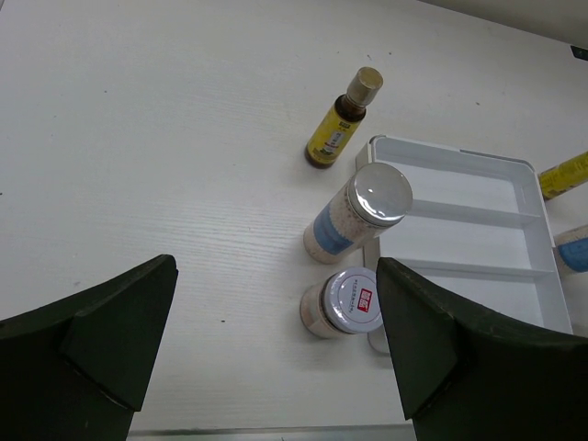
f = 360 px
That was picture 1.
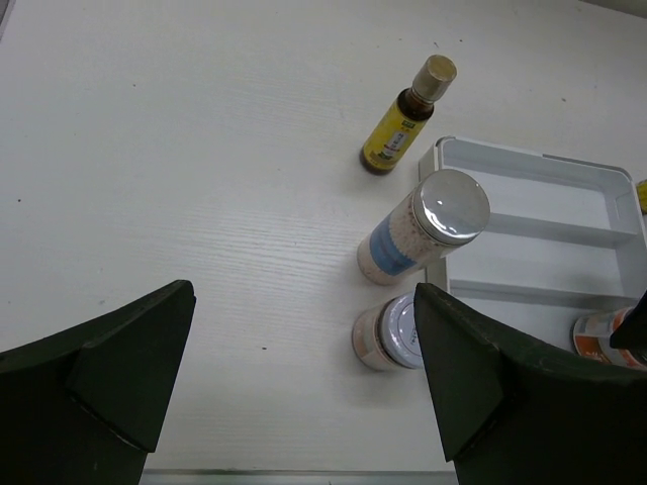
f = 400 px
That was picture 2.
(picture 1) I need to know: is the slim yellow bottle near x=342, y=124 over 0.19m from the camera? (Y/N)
Y
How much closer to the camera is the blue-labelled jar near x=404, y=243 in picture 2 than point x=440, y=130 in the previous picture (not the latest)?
0.244m
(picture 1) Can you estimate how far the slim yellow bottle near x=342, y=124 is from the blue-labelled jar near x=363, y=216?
0.137m
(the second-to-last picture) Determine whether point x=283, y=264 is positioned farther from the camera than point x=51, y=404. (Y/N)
Y
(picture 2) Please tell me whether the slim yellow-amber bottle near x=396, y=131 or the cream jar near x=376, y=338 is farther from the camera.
the slim yellow-amber bottle
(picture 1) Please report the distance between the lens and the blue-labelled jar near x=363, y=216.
0.308m
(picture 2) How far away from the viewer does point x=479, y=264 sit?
0.446m
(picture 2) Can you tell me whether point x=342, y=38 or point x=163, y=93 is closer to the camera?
point x=163, y=93
